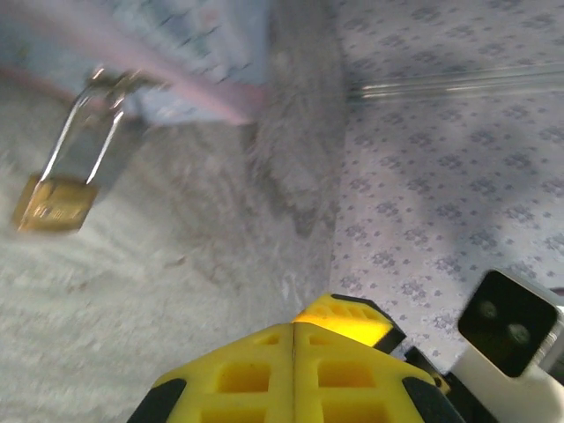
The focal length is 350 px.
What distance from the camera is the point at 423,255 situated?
0.726 m

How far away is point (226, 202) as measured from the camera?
32.3 cm

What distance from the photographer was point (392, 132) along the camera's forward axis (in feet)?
2.723

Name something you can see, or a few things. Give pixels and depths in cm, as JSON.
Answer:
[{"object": "padlock", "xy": [53, 204], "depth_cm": 15.4}]

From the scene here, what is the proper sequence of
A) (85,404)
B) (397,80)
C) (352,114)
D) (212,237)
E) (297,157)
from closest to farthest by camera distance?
(85,404) < (212,237) < (297,157) < (397,80) < (352,114)

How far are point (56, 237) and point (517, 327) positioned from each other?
0.761ft

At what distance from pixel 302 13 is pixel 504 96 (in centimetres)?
53.6

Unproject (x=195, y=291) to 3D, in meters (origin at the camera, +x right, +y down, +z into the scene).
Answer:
(-0.075, 0.065, 0.284)

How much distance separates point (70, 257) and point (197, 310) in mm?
129

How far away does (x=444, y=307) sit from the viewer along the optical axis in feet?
2.238

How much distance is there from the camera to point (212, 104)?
0.171 metres

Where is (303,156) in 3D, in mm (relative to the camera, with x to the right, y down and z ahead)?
(26, -83, 520)

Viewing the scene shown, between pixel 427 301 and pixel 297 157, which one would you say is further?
pixel 427 301

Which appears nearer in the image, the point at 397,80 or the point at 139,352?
the point at 139,352

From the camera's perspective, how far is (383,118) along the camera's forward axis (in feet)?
2.782

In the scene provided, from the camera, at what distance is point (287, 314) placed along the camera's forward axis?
19.13 inches

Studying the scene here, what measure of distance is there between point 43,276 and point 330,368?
0.532 feet

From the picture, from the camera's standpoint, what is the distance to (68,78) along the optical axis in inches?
5.83
